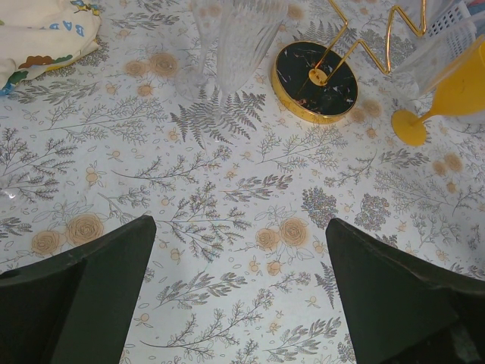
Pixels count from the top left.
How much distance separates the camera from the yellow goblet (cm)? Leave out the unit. 40.8
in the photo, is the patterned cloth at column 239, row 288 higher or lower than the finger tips lower
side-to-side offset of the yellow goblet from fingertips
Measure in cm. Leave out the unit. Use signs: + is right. 30.8
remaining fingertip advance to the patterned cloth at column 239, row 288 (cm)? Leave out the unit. 5.4
